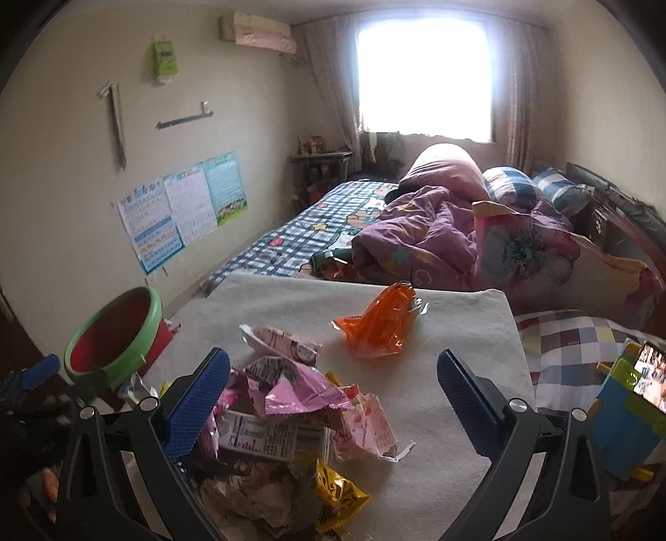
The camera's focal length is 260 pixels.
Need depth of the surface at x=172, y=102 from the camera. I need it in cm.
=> Approx. 123.2 cm
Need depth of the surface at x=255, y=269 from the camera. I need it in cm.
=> Approx. 114.6 cm
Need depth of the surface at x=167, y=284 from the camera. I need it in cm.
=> Approx. 161.5 cm
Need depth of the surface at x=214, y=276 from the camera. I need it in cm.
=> Approx. 112.0 cm
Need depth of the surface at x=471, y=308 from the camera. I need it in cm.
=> Approx. 37.0 cm
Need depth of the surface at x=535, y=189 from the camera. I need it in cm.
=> Approx. 122.8 cm
